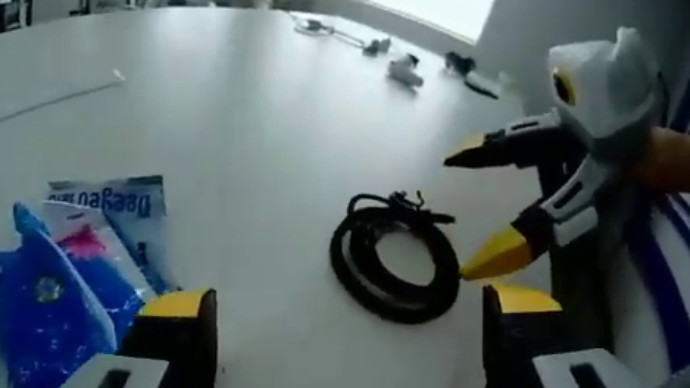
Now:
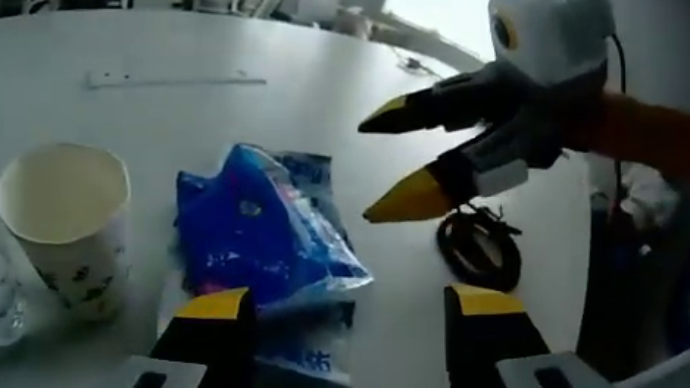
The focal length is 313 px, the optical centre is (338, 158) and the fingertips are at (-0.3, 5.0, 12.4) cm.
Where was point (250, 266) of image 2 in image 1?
[57, 376]
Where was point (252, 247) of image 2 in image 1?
[52, 348]
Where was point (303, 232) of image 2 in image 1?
[102, 317]
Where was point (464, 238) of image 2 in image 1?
[368, 249]
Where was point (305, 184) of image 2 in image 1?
[130, 224]
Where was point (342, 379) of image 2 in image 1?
out of view
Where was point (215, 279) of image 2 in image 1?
out of view
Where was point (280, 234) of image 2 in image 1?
[77, 324]
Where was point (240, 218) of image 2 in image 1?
[39, 307]
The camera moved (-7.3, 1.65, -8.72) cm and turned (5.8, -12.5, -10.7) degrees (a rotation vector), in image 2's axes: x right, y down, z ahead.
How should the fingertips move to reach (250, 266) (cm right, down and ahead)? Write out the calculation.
Same point in image 1: (57, 376)
Lens distortion: too large to triangulate
Depth ≈ 17.1 cm
Right of the camera ≈ -5.2 cm
Down from the camera ≈ 6.3 cm
Offset = (right, down, depth) − fingertips = (-5.2, 6.3, 17.1) − (-0.3, 5.0, 12.4) = (-4.9, 1.3, 4.7) cm
Would closing now pinch that exact spot? no
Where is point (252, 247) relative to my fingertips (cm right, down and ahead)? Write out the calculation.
Same point in image 1: (52, 348)
Lens distortion: too large to triangulate
Depth ≈ 18.3 cm
Right of the camera ≈ -5.4 cm
Down from the camera ≈ 5.5 cm
Offset = (right, down, depth) − fingertips = (-5.4, 5.5, 18.3) − (-0.3, 5.0, 12.4) = (-5.1, 0.5, 5.9) cm
Would closing now pinch that exact spot? no
